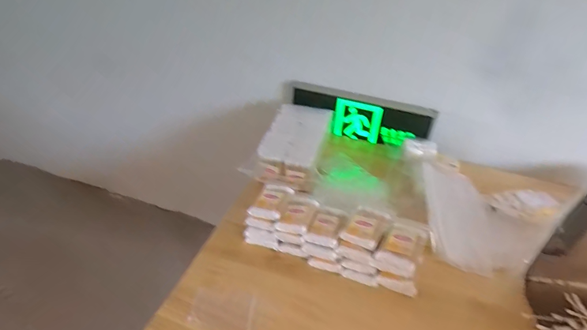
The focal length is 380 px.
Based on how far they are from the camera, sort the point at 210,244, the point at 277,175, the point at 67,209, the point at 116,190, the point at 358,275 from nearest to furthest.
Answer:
the point at 358,275 → the point at 210,244 → the point at 277,175 → the point at 67,209 → the point at 116,190

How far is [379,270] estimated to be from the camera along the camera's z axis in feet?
1.932

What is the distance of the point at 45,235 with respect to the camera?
828 millimetres

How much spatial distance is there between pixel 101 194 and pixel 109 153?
0.173 m

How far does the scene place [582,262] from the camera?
2.101ft

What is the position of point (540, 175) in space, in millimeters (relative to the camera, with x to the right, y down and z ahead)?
(537, 23, 822)

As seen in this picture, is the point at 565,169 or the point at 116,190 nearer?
the point at 565,169

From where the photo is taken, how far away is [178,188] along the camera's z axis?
1101 mm

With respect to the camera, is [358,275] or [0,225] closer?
[358,275]

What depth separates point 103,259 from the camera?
3.306 ft

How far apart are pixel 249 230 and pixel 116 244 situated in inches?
21.73

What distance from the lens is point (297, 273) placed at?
2.034ft

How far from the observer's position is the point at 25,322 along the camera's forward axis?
36.70 inches

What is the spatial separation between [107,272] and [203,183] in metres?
0.354

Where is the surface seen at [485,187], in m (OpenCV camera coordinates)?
(0.402, 0.048, 0.791)

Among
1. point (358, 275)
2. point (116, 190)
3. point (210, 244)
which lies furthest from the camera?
point (116, 190)

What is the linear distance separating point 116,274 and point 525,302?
98.4 centimetres

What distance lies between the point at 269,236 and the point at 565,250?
0.447 m

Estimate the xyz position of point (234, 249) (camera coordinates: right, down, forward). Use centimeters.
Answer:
(-10.3, 14.7, 65.5)

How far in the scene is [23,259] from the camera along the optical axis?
32.48 inches

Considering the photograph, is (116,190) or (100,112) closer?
(100,112)

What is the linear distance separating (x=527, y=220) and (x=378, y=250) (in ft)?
1.101

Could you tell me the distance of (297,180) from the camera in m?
0.757
